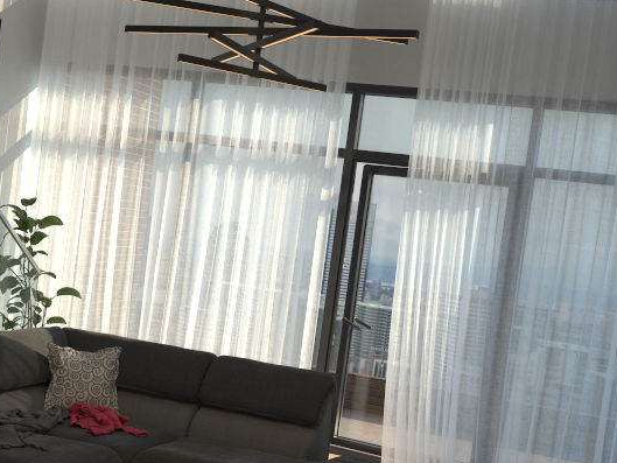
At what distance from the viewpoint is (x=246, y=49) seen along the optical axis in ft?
11.8

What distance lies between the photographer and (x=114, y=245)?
7.25 metres

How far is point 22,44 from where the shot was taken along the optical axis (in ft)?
24.2

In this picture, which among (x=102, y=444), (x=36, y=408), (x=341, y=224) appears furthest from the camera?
(x=341, y=224)

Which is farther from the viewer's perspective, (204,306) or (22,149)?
(22,149)

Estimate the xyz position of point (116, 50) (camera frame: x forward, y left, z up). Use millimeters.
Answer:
(7433, 1385, 1298)

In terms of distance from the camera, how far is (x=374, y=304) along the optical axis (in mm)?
7151

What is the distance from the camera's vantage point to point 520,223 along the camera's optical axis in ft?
21.1

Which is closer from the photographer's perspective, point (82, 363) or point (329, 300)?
point (82, 363)

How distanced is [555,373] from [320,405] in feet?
6.16

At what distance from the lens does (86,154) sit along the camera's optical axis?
24.2 ft

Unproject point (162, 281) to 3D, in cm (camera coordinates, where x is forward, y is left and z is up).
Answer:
(715, 102, -35)

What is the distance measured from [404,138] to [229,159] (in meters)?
1.20

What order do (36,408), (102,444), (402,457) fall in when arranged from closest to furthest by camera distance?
(102,444)
(36,408)
(402,457)

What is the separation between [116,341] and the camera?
5.55 meters

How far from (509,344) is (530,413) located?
1.44 ft

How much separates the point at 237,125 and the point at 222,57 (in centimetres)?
292

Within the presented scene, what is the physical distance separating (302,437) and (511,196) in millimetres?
2268

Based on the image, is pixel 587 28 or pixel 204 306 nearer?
pixel 587 28

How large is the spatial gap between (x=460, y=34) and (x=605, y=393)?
93.3 inches

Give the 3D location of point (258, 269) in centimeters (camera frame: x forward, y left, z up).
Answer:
(703, 34, -26)

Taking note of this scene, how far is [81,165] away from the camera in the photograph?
24.0 ft

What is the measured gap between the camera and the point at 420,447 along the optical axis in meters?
6.29
